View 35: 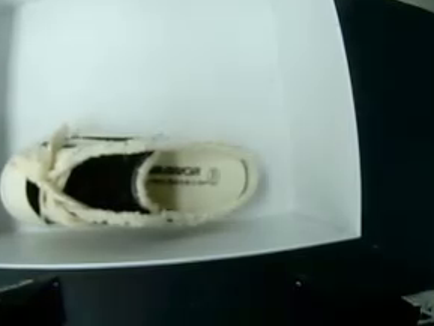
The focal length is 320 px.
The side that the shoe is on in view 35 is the left.
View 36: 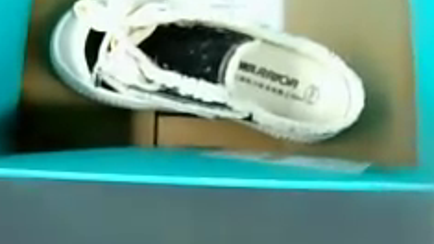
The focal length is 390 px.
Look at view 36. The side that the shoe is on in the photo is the left.
